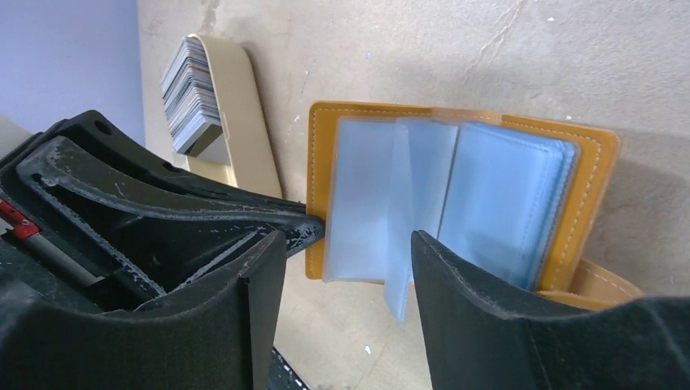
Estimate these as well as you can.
the pale blue sleeves at x=496, y=195 offset from gripper (L/R): right 55 millimeters
the tan dish at x=245, y=138 sideways correction: left 85 millimeters
the credit cards at x=188, y=93 distance from viewpoint: 290 millimeters
the credit cards at x=188, y=93 left/right of gripper: left
